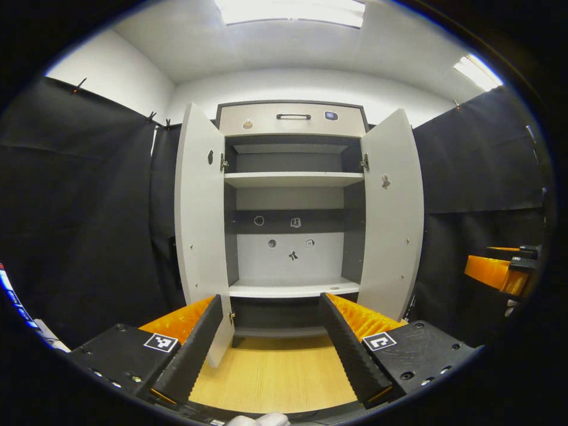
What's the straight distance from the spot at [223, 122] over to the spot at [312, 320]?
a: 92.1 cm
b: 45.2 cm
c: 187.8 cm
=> a
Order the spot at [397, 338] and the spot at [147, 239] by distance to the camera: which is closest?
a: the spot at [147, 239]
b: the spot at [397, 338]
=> b
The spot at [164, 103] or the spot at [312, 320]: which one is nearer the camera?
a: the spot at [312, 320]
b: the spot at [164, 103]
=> a
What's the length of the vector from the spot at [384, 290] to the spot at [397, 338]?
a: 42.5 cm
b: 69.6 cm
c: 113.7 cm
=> a
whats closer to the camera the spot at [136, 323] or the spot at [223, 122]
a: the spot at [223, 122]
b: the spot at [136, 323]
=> a
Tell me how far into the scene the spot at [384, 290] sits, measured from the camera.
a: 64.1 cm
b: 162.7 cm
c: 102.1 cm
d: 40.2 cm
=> d
